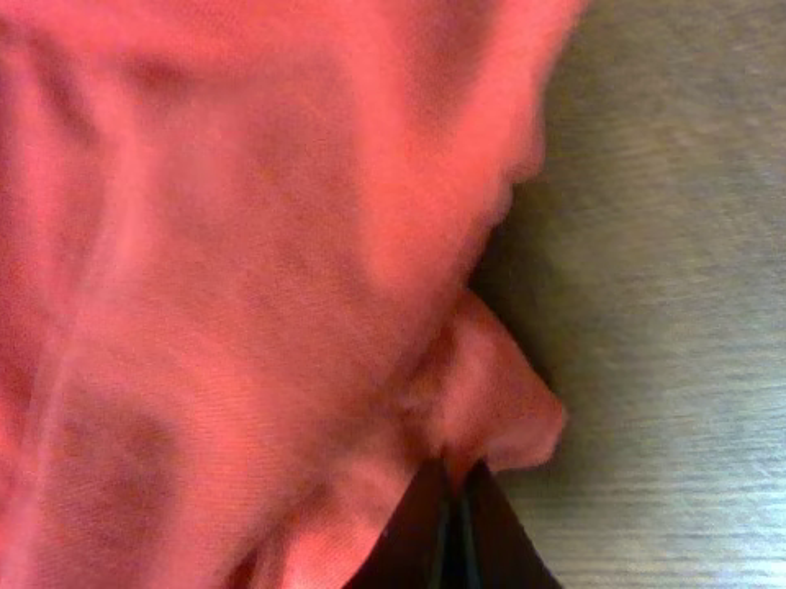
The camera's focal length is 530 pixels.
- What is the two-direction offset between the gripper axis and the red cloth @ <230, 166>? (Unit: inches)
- Move 1.6 in left and 2.0 in up.
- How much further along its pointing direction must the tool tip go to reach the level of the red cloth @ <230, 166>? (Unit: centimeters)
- Roughly 2.8 cm.
